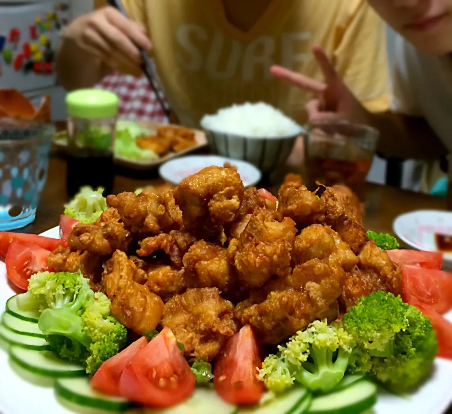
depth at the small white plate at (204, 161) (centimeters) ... 79.0
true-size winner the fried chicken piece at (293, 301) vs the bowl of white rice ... bowl of white rice
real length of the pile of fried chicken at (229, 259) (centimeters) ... 22.0
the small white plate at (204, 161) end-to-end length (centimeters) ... 10.8
